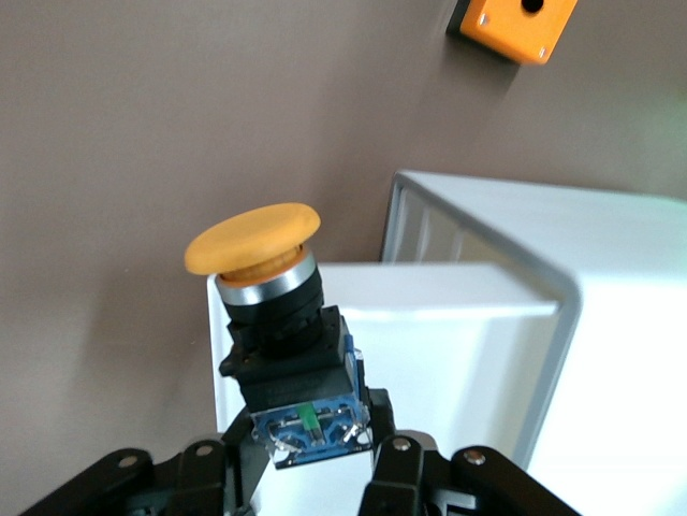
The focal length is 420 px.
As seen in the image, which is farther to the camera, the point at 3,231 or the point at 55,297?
the point at 55,297

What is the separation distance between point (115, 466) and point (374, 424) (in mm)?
73

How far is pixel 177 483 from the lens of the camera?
0.10 m

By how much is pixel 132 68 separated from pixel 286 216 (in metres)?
0.33

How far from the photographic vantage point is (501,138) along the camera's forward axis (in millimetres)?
452

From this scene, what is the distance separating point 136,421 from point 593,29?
2.224 feet

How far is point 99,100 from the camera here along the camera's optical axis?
0.36 meters

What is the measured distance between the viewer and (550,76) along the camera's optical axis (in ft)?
1.43

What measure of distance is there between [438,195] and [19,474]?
0.59 metres

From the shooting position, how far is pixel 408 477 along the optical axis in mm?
99

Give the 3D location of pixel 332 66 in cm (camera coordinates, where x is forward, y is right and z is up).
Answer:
(39.1, -1.3, 18.3)

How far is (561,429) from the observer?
25.7 cm

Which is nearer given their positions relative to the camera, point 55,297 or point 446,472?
point 446,472

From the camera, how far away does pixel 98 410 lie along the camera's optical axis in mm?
489

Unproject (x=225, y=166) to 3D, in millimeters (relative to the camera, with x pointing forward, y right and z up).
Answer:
(408, -118, 92)

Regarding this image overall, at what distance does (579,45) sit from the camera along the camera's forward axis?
16.87 inches

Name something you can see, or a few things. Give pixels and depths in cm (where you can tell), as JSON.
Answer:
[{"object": "drawer", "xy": [483, 323]}, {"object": "button", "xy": [254, 242], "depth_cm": 11.1}]

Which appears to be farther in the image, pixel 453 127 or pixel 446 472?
pixel 453 127
